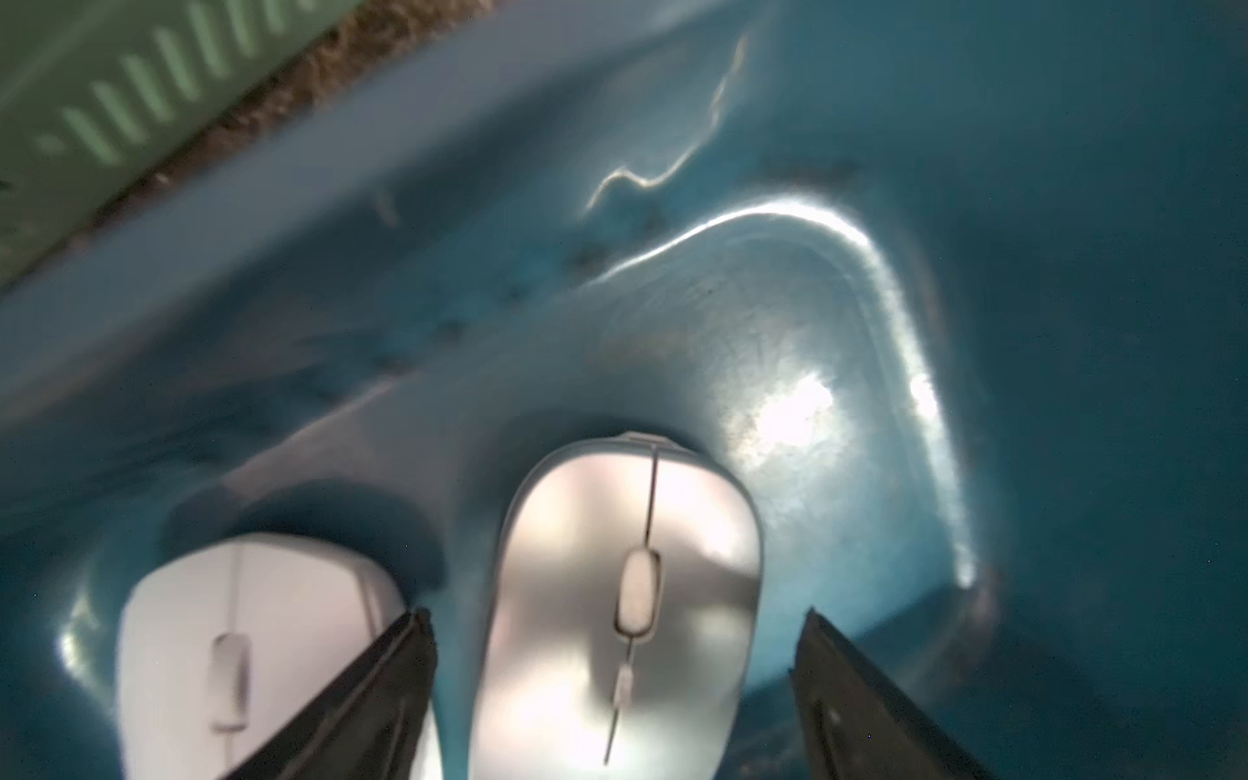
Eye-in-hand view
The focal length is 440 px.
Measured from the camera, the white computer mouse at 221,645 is nine centimetres away.
